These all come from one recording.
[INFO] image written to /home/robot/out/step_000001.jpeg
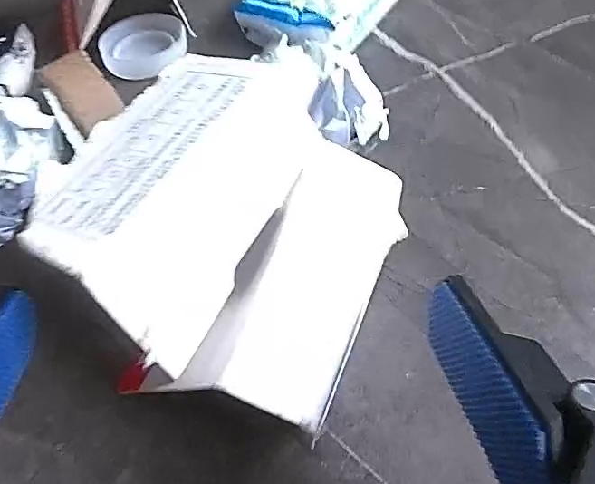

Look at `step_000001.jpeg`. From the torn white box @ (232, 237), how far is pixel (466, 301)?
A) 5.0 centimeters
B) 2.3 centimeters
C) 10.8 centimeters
A
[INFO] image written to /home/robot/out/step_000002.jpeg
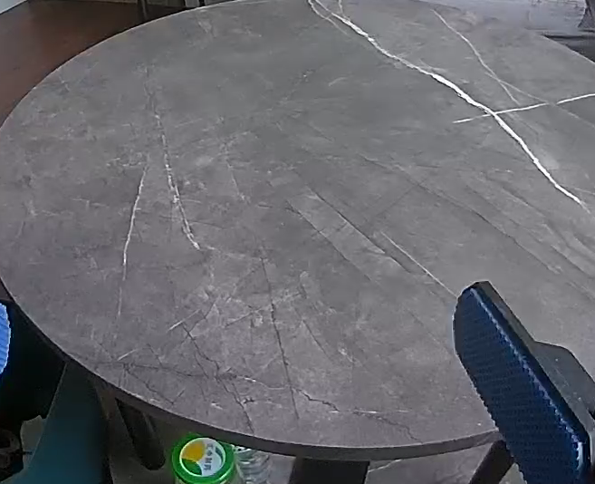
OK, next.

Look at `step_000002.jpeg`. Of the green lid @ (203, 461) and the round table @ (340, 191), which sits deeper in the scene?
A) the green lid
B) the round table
A
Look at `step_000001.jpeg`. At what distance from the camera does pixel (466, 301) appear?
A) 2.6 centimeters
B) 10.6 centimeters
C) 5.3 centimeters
B
